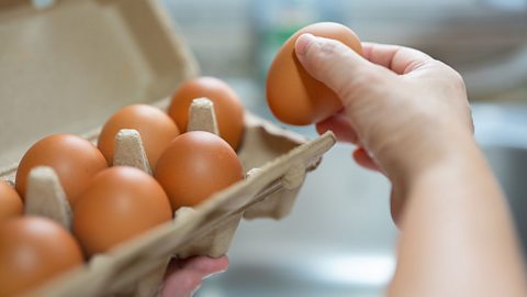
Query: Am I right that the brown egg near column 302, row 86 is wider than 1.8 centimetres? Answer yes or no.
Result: yes
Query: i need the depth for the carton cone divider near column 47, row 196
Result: 46.8 centimetres.
